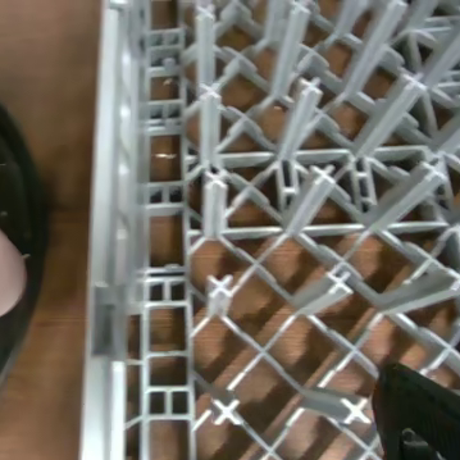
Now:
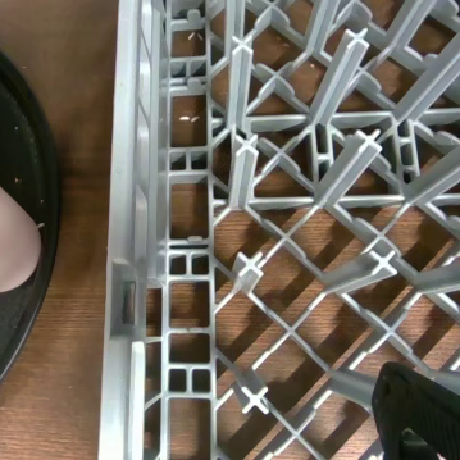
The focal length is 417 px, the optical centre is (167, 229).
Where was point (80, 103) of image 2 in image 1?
[64, 141]
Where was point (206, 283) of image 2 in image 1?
[184, 308]
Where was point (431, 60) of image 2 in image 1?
[380, 104]
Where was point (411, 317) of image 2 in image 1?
[376, 337]
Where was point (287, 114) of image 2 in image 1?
[256, 151]
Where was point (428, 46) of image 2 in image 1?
[379, 92]
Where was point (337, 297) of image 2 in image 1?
[306, 320]
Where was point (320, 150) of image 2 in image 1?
[287, 184]
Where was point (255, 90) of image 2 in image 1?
[225, 130]
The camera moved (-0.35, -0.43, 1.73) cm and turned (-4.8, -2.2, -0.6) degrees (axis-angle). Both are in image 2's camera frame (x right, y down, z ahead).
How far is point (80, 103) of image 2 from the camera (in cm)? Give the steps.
In image 1: (64, 141)
Lens distortion: small
Corrected for the turn = (64, 141) rotated by (4.8, 2.2, 0.6) degrees = (80, 104)
Shift in y = 104 − 103 = 1 px, too small to triangulate
Depth by eye ≈ 30.2 cm
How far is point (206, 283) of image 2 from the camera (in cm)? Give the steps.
In image 1: (184, 308)
Lens distortion: small
Corrected for the turn = (184, 308) rotated by (4.8, 2.2, 0.6) degrees = (199, 273)
Shift in y = 273 − 283 = -10 px
Pixels from centre = 273 − 229 = 44 px
Depth = (focal length × move down − pixels from centre × move ahead) ÷ shift = (417 × (-0.43) − 44 × 1.73) ÷ (-10) = (-179.31 − 76.12) ÷ (-10) = -255.43 ÷ (-10) = 25.5 cm
